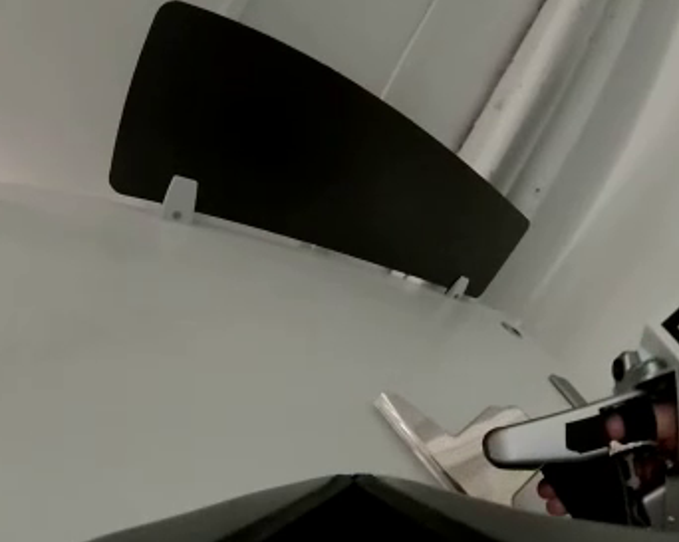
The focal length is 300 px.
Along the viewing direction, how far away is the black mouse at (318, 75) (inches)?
There isn't a black mouse in this view.
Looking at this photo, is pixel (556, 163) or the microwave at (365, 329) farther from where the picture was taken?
I can't find the microwave in this picture.
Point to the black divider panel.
(312, 149)
